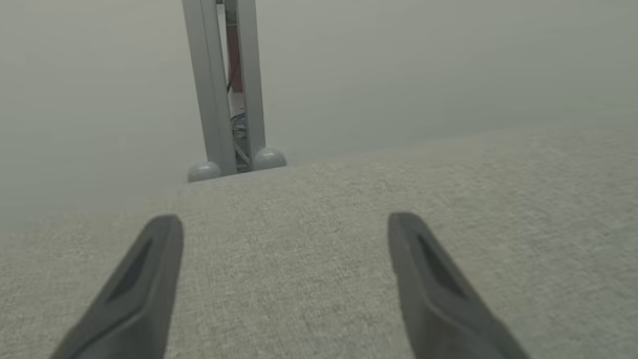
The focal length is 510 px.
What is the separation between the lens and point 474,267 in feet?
0.641

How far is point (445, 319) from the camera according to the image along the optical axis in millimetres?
75

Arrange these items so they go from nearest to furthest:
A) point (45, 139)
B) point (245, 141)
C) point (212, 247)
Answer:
point (212, 247) < point (45, 139) < point (245, 141)

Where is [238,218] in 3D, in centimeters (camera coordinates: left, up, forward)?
(3.8, -1.9, 24.5)

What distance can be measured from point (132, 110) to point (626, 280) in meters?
0.458

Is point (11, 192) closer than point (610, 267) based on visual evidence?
No

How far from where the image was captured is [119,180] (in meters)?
0.547

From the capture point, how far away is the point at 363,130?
611 mm

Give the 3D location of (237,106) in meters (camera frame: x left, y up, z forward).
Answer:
(0.089, 0.080, 0.560)

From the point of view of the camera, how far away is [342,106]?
1.933 feet

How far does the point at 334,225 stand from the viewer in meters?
0.232

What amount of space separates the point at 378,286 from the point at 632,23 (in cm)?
60.5

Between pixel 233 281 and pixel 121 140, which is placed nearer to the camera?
pixel 233 281

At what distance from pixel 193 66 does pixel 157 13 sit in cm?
6.1

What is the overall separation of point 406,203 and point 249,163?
37.4cm

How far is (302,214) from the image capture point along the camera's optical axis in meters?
0.244

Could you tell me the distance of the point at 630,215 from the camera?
0.737 ft

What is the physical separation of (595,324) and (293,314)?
98 mm

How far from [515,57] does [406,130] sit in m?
0.150

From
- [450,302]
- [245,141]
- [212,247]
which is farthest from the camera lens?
[245,141]

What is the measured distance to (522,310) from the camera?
17.5 centimetres

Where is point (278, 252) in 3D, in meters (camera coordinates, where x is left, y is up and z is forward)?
(0.017, -0.030, 0.213)

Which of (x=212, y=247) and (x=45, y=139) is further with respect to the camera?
(x=45, y=139)
